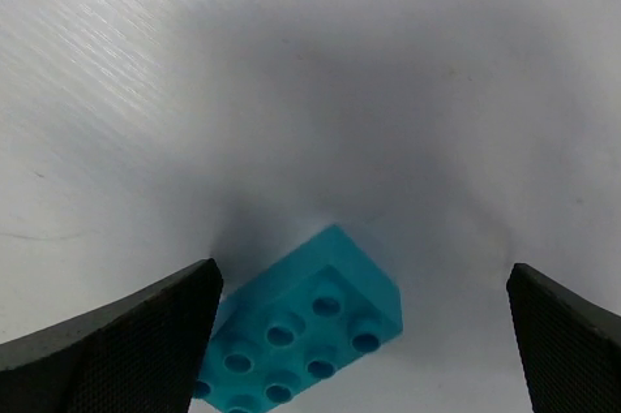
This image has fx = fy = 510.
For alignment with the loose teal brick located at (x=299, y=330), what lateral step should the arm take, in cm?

Left 1.4 centimeters.

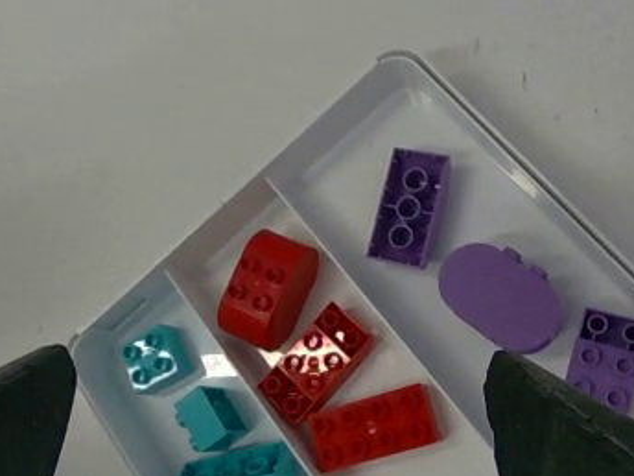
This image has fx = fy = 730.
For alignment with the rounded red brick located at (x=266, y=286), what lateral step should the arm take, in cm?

Left 1.5 centimeters.

